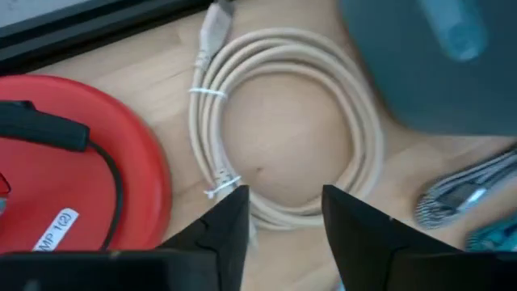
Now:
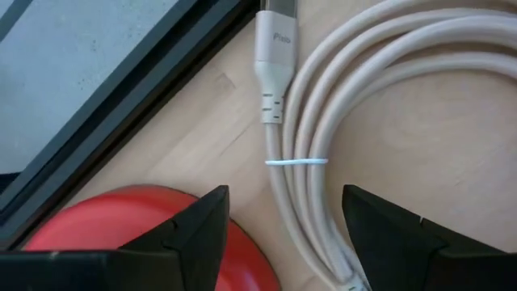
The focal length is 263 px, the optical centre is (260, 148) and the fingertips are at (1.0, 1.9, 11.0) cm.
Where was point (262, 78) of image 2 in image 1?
[203, 40]
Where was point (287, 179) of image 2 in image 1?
[199, 103]
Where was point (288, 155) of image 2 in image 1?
[205, 88]
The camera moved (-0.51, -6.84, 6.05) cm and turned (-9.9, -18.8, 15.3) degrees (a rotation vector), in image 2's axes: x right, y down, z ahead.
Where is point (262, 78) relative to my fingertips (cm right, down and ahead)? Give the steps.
Match in image 1: (203, 40)
Lens distortion: small
Corrected for the turn = (203, 40) rotated by (9.9, 18.8, -15.3) degrees = (254, -4)
Disparity in y = -4 - 78 = -82 px
Pixels from centre = -4 - 148 = -152 px
Depth = (focal length · move down - pixels from centre · move ahead) / disparity = (263 · (-6.84) - (-152) · 6.05) / (-82) = (-1798.92 - (-919.6)) / (-82) = -879.32 / (-82) = 10.7 cm
Right of the camera = (x - centre x) · depth / focal length = (262 - 260) · 10.7 / 263 = 0.1 cm
Down from the camera = (y - centre y) · depth / focal length = (78 - 148) · 10.7 / 263 = -2.8 cm
From the fingertips = (right, down, depth) - fingertips = (0.1, -2.8, 10.7) - (1.0, 1.9, 11.0) = (-0.9, -4.7, -0.3) cm
Between the fingers? no
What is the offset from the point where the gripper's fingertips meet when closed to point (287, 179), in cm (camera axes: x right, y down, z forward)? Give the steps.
Match in image 1: (199, 103)
Lens distortion: small
Corrected for the turn = (199, 103) rotated by (9.9, 18.8, -15.3) degrees = (269, 63)
Disparity in y = 63 - 179 = -116 px
Pixels from centre = 63 - 148 = -85 px
Depth = (focal length · move down - pixels from centre · move ahead) / disparity = (263 · (-6.84) - (-85) · 6.05) / (-116) = (-1798.92 - (-514.25)) / (-116) = -1284.67 / (-116) = 11.1 cm
Right of the camera = (x - centre x) · depth / focal length = (287 - 260) · 11.1 / 263 = 1.1 cm
Down from the camera = (y - centre y) · depth / focal length = (179 - 148) · 11.1 / 263 = 1.3 cm
From the fingertips = (right, down, depth) - fingertips = (1.1, 1.3, 11.1) - (1.0, 1.9, 11.0) = (0.1, -0.6, 0.1) cm
Between the fingers? yes
